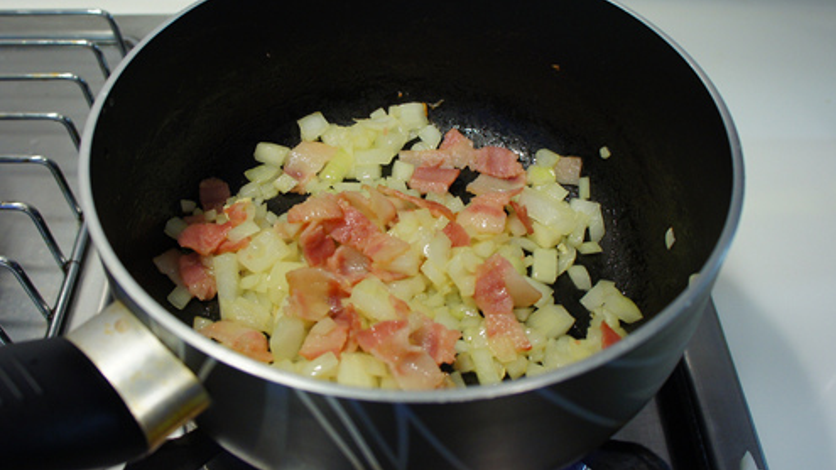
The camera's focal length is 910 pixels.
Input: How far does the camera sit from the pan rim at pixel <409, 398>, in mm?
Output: around 235 mm
